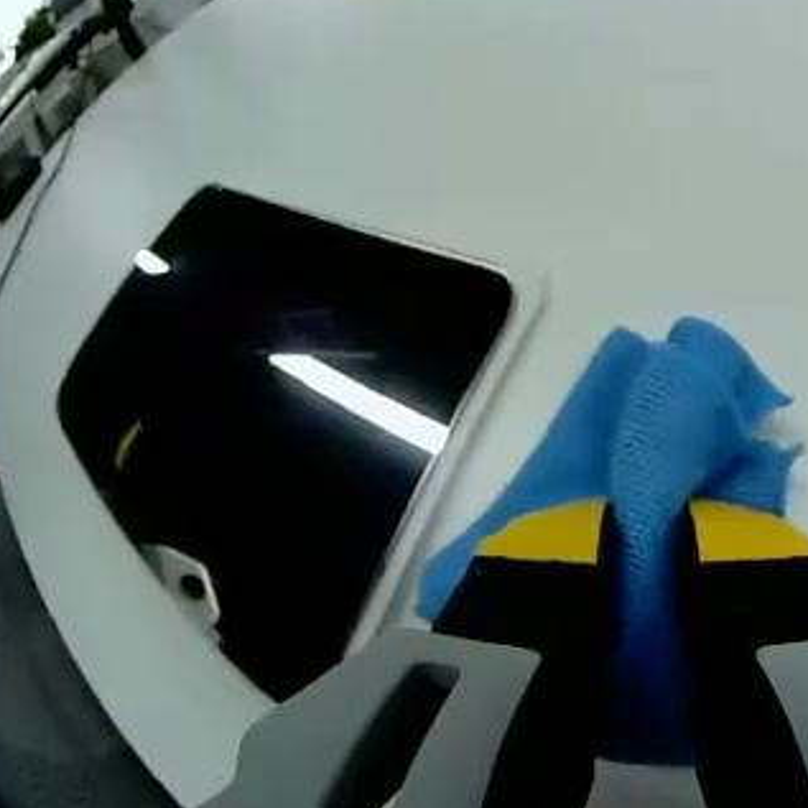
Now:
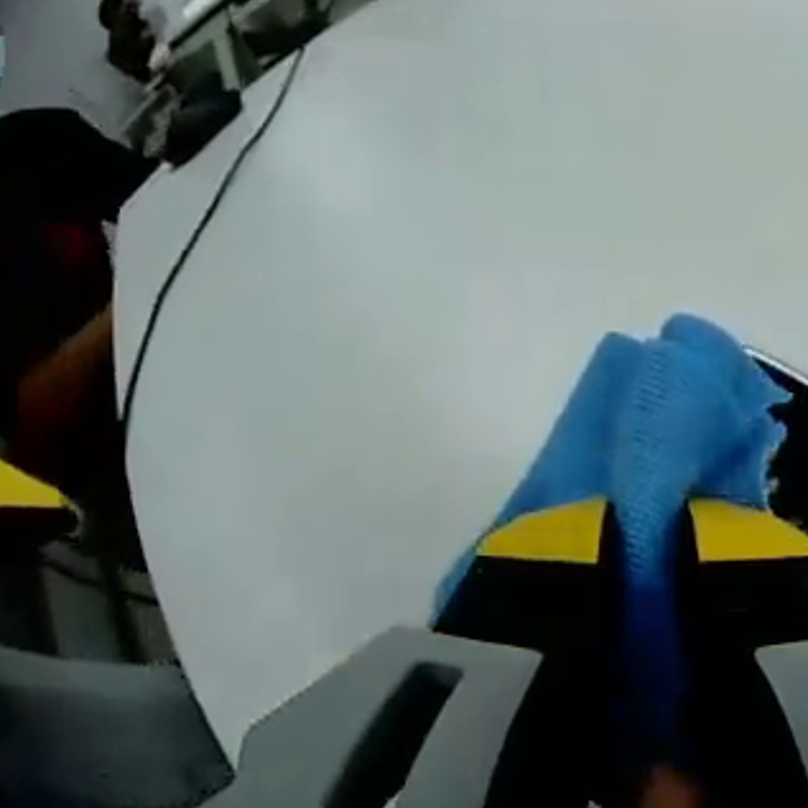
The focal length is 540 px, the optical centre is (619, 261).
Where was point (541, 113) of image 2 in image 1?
[184, 114]
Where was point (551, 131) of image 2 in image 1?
[185, 122]
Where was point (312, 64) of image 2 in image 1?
[85, 125]
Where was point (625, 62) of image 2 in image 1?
[235, 71]
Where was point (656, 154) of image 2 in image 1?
[222, 116]
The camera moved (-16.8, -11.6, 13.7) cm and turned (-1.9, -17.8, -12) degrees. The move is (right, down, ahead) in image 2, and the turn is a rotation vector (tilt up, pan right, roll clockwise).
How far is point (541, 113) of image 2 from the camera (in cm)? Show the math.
In image 1: (184, 114)
Lens distortion: too large to triangulate
Depth by eye ≈ 26.7 cm
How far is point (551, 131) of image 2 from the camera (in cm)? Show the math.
In image 1: (185, 122)
Lens distortion: too large to triangulate
Depth by eye ≈ 25.6 cm
